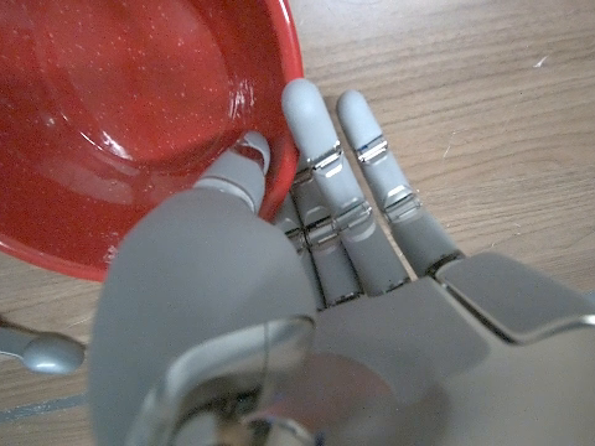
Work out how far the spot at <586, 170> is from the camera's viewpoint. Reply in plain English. 7.9 inches from the camera.
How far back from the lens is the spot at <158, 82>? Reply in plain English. I'd estimate 6.0 inches.
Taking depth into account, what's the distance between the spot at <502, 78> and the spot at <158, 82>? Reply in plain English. Around 7.9 inches.
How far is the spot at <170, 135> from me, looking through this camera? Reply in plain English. I'd say 6.5 inches.
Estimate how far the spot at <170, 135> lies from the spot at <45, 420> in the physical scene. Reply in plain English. It comes to 13.1 inches.
